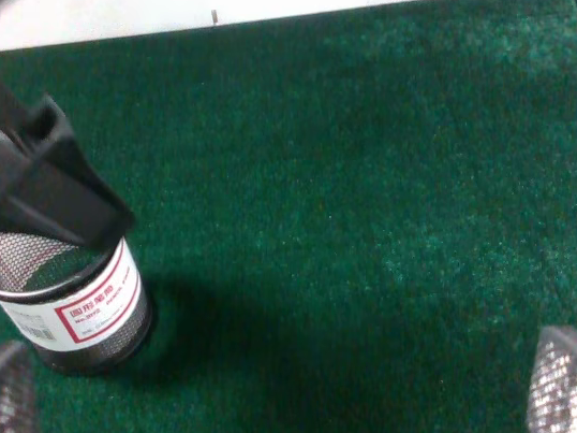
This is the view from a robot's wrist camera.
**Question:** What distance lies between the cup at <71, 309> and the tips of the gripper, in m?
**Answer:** About 0.255 meters straight-line.

